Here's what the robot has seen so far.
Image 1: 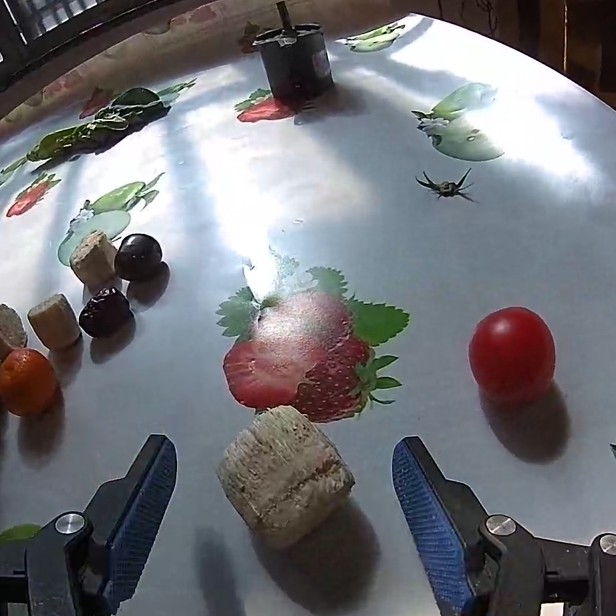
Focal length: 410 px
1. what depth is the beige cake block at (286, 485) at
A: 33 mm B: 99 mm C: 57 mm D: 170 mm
B
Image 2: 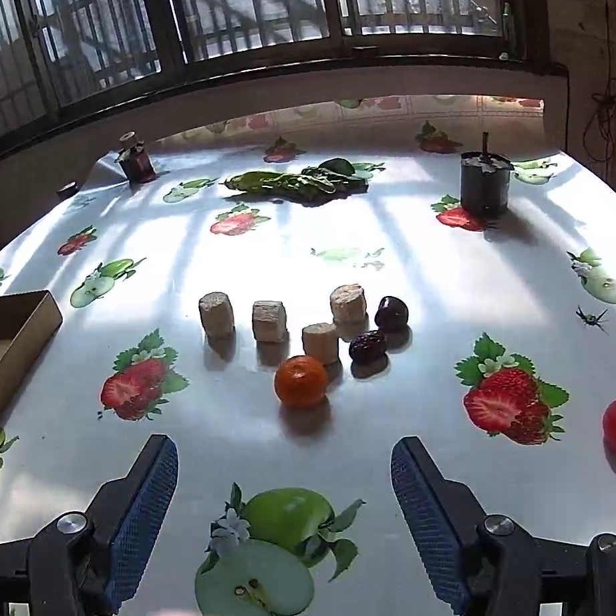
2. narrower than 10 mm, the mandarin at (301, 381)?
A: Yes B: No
B
